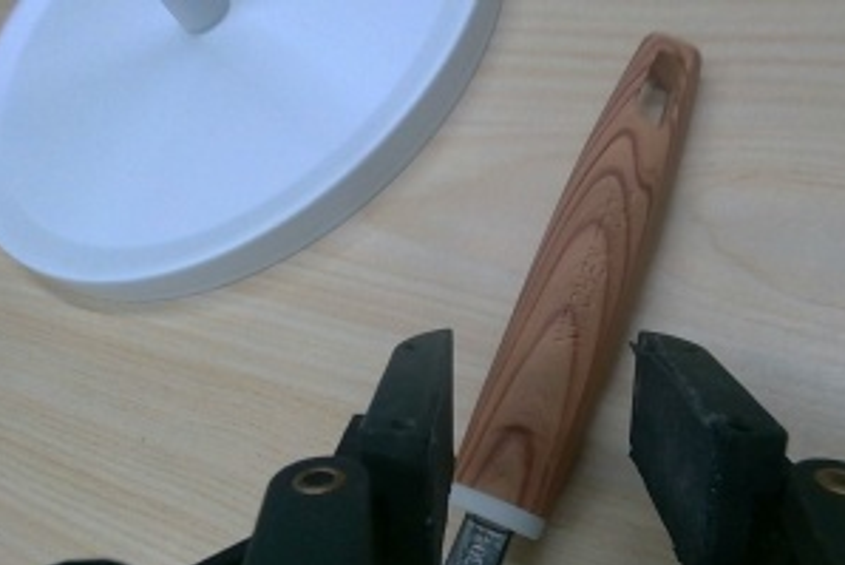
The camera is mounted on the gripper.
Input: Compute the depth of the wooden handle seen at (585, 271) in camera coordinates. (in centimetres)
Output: 12.8 cm
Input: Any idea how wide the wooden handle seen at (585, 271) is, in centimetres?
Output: 2.2 cm
